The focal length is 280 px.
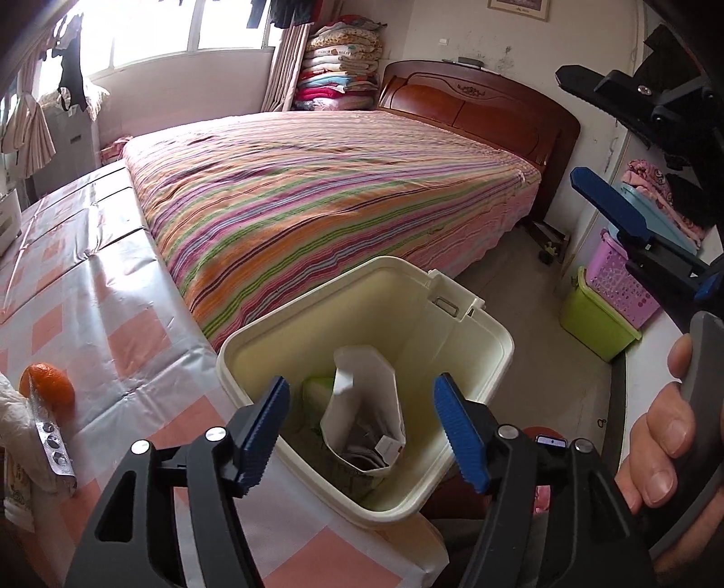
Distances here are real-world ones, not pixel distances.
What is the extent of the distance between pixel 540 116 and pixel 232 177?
200.9 cm

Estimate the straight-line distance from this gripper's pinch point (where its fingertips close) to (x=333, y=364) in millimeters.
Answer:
170

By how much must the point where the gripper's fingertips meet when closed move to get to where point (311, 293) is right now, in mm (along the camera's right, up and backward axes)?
(-43, 46, -103)

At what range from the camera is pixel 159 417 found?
0.14 metres

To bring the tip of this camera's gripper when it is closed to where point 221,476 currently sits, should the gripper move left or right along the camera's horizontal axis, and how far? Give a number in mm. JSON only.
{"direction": "left", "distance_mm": 38}

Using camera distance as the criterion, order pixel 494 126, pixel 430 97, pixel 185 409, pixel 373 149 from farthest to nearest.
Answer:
1. pixel 430 97
2. pixel 494 126
3. pixel 373 149
4. pixel 185 409

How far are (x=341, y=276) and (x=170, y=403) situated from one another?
0.18 meters

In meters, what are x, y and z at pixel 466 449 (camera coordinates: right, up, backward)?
(0.034, -0.046, -0.076)

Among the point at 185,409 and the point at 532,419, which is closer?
the point at 185,409

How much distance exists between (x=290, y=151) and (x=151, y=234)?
1.269 ft

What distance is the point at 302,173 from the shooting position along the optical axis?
1.441 ft

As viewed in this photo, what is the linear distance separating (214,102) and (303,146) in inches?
89.65

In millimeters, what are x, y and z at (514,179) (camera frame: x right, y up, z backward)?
(677, 566, -1002)

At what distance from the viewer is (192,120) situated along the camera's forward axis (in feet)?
5.78

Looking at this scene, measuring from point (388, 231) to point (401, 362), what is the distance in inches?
8.85

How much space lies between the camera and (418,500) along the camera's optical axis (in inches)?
5.01

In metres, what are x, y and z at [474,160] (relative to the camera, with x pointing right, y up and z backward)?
(0.476, 0.621, -0.988)

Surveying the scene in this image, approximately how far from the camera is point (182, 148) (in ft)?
1.94

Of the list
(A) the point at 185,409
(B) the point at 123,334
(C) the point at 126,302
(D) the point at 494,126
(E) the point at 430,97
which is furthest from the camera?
(E) the point at 430,97

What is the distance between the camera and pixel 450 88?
1598mm

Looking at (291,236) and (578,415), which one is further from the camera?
(578,415)

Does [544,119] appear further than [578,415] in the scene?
Yes

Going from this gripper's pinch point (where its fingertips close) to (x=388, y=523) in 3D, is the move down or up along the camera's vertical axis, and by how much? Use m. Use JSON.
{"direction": "down", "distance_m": 0.082}

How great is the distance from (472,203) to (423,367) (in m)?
0.56

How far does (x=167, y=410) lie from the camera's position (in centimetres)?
14.4

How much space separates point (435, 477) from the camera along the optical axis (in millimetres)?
139

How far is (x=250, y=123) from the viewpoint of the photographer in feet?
2.94
